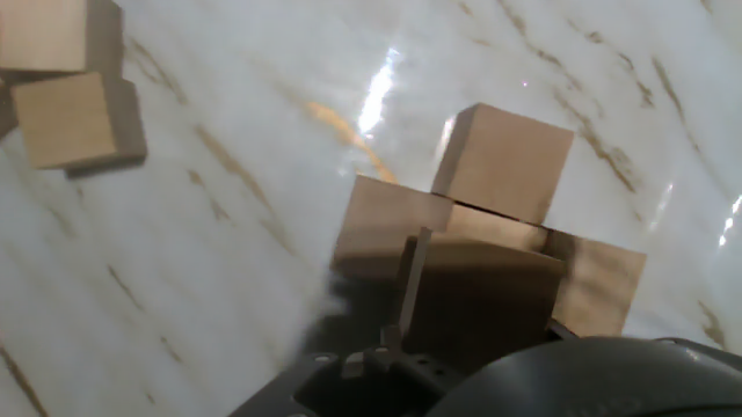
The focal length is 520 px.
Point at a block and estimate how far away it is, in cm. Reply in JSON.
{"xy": [499, 174], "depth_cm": 29.7}
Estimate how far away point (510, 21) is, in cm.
35.2
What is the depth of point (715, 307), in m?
0.370
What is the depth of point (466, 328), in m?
0.188
